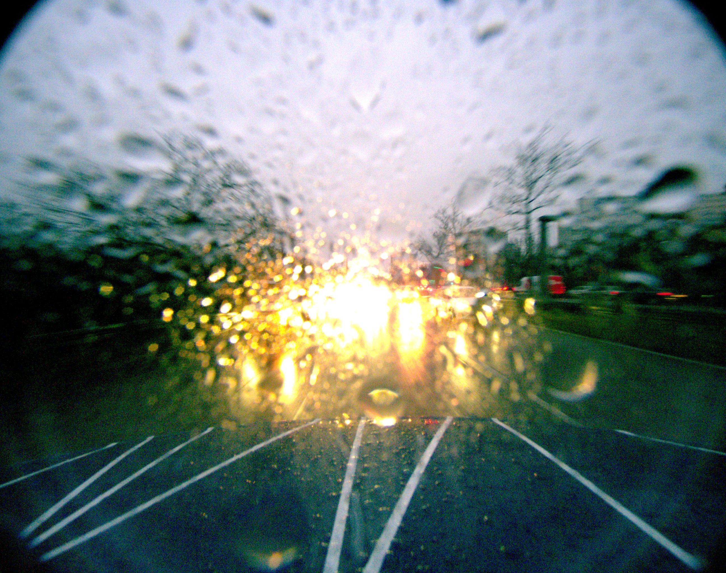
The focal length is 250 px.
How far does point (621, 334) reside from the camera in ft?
23.1

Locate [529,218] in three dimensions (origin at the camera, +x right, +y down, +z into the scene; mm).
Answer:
(10362, -4434, 16013)

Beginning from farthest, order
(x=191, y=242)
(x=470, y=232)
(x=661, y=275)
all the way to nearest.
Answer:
(x=661, y=275)
(x=470, y=232)
(x=191, y=242)

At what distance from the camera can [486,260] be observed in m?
25.8

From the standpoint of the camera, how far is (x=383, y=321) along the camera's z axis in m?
12.3

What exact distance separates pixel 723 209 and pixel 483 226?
15.7 metres

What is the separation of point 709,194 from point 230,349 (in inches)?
1142

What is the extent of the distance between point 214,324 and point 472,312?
10876mm

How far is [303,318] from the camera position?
9865mm

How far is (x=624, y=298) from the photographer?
20247 mm

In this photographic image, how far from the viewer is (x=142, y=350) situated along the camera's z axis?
6.51m

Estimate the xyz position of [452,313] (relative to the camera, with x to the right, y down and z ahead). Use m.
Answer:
(3.89, 1.09, 11.31)

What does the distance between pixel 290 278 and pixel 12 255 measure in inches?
1541

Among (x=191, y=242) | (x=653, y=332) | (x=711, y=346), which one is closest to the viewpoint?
(x=711, y=346)

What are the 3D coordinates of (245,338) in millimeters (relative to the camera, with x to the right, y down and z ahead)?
(-3830, 1593, 8218)

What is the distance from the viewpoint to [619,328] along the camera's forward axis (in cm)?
840

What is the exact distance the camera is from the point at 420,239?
1535 inches

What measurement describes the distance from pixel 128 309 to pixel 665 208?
30.1 metres

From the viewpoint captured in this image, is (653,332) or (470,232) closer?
(653,332)

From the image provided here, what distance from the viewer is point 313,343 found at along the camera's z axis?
26.3 feet

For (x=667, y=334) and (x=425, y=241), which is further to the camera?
(x=425, y=241)

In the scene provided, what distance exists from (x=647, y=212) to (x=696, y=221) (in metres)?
3.29

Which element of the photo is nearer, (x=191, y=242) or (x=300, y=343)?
(x=300, y=343)
